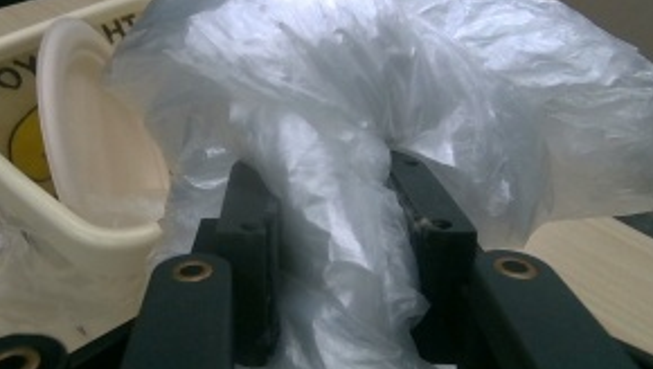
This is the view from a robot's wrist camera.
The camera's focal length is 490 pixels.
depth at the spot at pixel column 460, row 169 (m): 0.114
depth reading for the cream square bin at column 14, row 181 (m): 0.176
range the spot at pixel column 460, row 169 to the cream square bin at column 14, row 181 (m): 0.162
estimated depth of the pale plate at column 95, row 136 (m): 0.266
